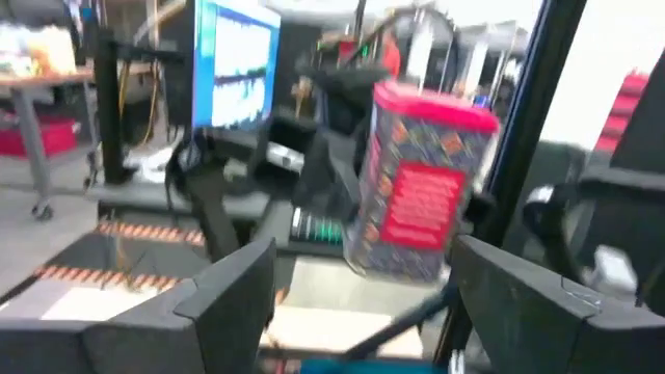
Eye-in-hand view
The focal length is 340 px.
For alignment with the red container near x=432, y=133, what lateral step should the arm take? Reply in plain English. The lateral move that lines the hand up with the red container near x=432, y=133 is 2.7 centimetres to the right.
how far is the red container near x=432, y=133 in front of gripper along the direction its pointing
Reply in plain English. Depth-wise, along the approach, the red container near x=432, y=133 lies in front of the fingers by 3.1 centimetres.
